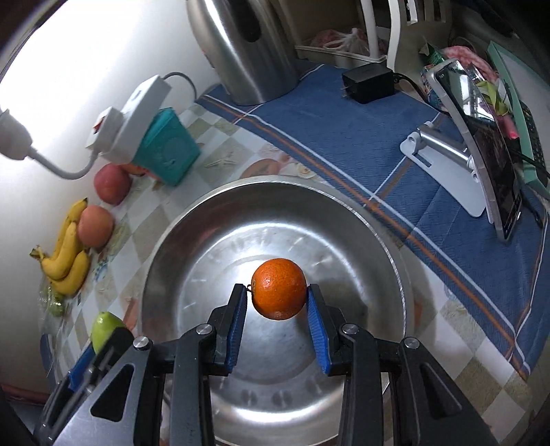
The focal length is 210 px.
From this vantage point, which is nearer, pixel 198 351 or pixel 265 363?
pixel 198 351

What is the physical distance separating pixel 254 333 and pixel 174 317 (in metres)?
0.087

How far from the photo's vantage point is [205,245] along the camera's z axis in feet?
0.672

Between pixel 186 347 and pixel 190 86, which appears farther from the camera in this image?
pixel 190 86

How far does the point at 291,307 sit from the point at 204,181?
0.199 metres

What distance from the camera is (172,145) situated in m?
0.226

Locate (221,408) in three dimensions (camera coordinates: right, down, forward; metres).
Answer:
(-0.048, 0.156, 0.138)

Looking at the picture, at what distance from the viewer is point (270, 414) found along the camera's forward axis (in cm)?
13.1

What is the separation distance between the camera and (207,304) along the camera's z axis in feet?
0.615

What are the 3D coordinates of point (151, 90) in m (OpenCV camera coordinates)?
(-0.143, -0.170, 0.170)

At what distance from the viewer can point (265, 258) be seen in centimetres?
18.6

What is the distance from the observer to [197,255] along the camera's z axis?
0.670 feet

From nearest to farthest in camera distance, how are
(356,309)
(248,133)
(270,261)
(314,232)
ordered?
1. (270,261)
2. (356,309)
3. (314,232)
4. (248,133)

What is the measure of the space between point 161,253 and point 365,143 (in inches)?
9.59

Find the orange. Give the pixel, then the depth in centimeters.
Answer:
(278, 289), 11.0 centimeters

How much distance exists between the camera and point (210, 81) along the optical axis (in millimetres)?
350

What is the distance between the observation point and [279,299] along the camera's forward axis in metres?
0.110

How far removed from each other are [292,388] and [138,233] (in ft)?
0.885
